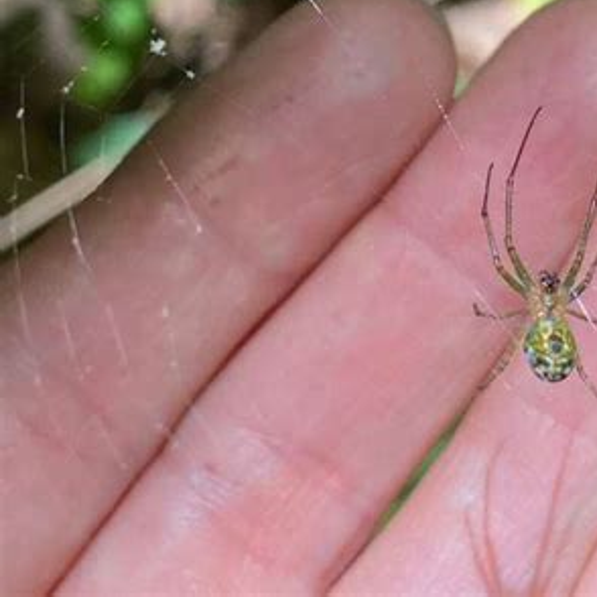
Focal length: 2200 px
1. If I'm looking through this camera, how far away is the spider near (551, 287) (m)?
0.204 m
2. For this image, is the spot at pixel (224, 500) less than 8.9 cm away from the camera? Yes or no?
no
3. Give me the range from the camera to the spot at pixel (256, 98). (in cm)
20.2 cm
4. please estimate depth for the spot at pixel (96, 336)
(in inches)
8.1 in
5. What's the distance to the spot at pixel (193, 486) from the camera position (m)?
0.207 m
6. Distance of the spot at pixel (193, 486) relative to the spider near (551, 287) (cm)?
3.8 cm
